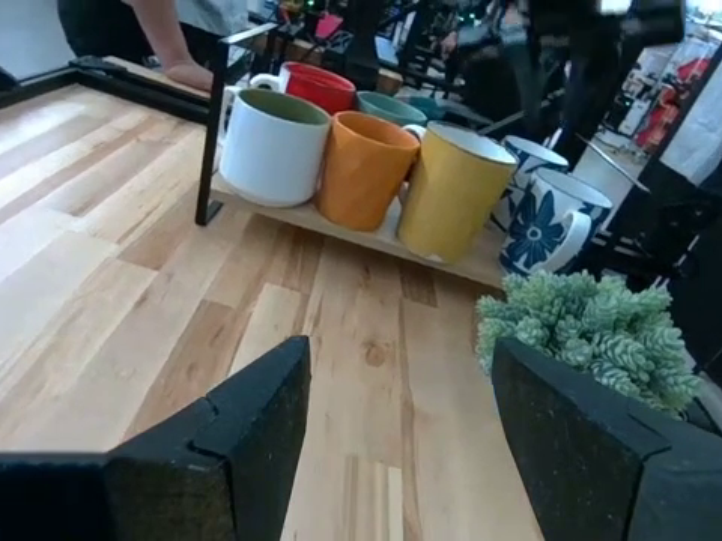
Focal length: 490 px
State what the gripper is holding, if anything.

The gripper is open and isn't holding anything.

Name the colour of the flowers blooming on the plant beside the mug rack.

It has no flowers, just pale green foliage.

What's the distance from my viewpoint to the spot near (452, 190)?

It's about 0.470m away.

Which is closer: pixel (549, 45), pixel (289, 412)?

Pixel (289, 412), by the look of it.

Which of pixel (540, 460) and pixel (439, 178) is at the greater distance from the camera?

Pixel (439, 178) sits farther back.

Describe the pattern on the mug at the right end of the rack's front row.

It has a dark blue floral pattern on a white background.

